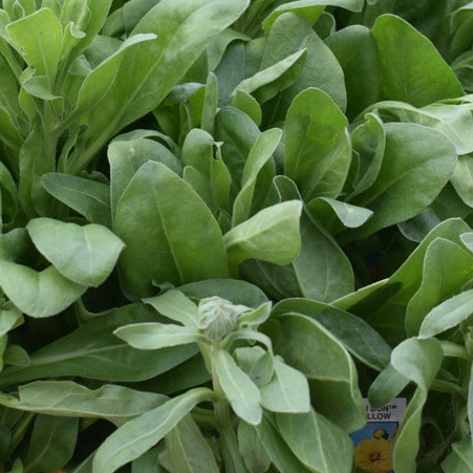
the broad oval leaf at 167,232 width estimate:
4.5 cm
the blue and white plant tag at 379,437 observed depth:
73.6 cm
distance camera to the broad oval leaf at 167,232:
70.2 cm
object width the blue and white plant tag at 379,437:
2.0 cm
